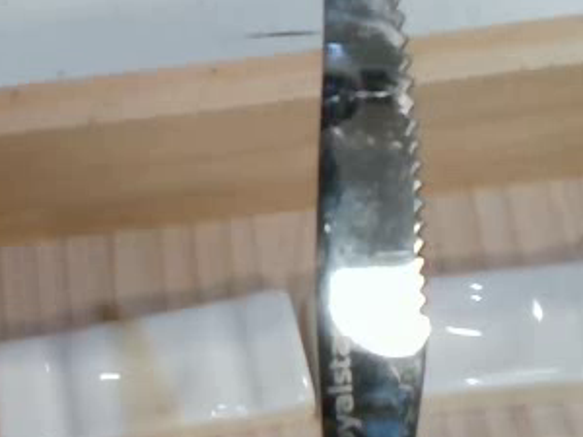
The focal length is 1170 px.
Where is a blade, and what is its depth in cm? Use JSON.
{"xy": [372, 307], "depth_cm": 16.8}
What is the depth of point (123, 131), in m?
0.339
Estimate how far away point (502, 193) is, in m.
0.407
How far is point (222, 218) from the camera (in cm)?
40.6
